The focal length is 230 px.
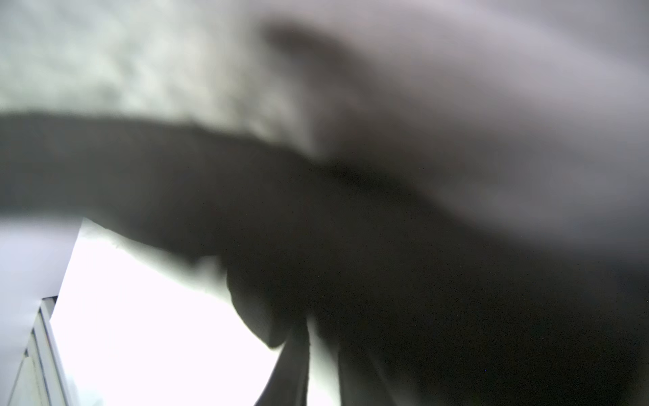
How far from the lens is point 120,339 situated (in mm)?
195

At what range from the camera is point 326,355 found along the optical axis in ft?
0.33

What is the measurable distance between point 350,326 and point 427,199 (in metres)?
0.06

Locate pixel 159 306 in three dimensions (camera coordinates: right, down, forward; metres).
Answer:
(-0.123, 0.075, 0.174)

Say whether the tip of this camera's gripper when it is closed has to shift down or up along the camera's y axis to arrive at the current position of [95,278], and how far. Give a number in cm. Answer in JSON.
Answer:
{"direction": "down", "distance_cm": 2.8}

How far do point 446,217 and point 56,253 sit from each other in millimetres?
474

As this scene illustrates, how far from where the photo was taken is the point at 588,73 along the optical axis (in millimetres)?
75

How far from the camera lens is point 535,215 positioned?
0.07 metres

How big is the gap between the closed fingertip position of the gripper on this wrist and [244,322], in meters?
0.05

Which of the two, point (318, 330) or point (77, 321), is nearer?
point (318, 330)

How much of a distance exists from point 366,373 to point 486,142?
85mm

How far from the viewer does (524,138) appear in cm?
7.9

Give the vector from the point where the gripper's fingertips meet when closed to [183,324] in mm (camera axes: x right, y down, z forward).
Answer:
(-94, 28, 60)

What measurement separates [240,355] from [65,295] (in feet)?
1.04

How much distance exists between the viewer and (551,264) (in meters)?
0.07

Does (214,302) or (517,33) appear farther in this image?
(214,302)

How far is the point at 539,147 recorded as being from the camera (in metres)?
0.08

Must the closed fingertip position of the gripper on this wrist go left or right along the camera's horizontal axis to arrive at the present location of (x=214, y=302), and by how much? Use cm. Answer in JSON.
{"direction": "left", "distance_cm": 6.7}

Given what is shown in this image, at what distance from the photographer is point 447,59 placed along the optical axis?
99mm

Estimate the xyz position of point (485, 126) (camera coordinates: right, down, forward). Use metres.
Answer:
(0.063, -0.026, 0.087)

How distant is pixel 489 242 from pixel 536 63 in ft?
0.21

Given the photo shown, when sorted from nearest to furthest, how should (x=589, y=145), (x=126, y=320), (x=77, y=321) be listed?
1. (x=589, y=145)
2. (x=126, y=320)
3. (x=77, y=321)

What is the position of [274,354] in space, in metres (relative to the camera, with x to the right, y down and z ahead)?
(-0.023, 0.072, 0.115)

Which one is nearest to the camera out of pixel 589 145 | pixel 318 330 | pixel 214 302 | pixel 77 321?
pixel 589 145

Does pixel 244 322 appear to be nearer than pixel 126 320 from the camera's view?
Yes

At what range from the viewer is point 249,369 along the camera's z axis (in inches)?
4.77

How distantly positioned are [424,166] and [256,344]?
0.387 feet
